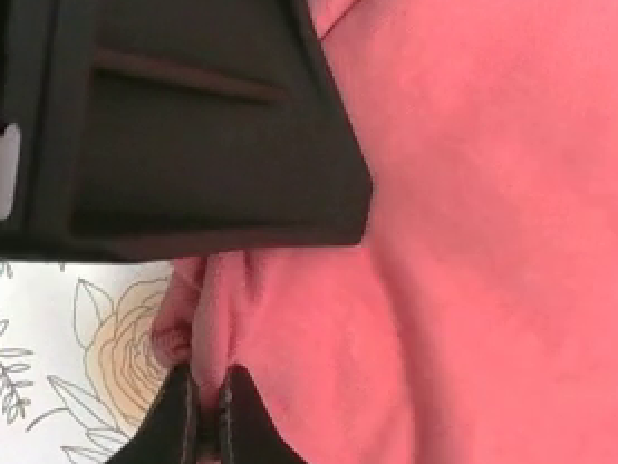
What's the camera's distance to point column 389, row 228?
roughly 16.1 cm
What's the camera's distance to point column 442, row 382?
roughly 16.0 cm
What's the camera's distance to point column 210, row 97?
roughly 12.3 cm
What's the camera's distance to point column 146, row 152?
roughly 11.6 cm
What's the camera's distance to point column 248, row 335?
roughly 15.5 cm
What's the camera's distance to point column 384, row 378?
roughly 16.4 cm
